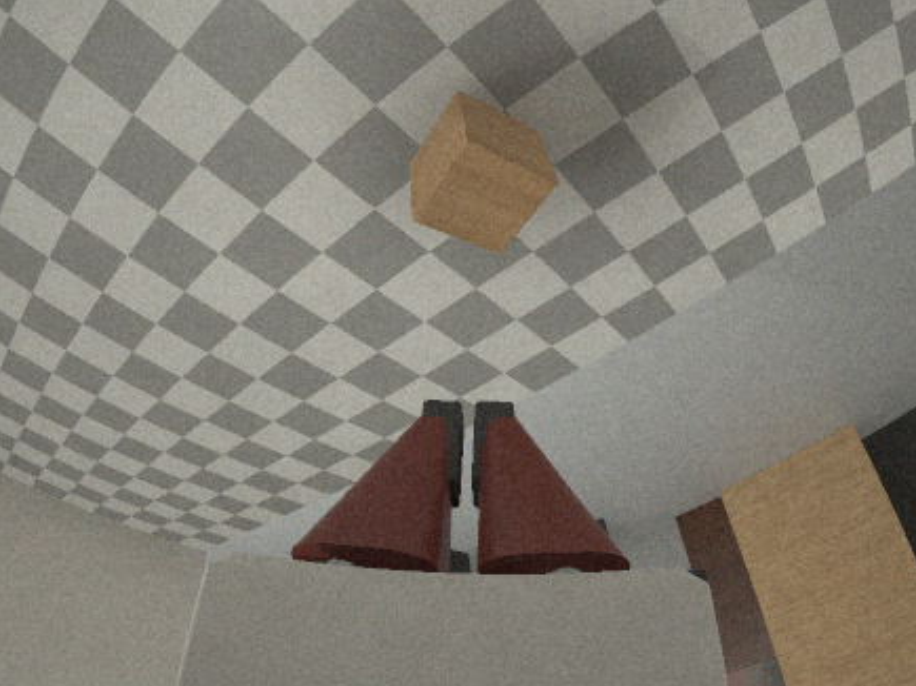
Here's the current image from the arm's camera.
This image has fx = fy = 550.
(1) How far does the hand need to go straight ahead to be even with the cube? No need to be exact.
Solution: Approx. 7cm
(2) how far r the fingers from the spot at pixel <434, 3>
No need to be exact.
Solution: Approx. 12cm
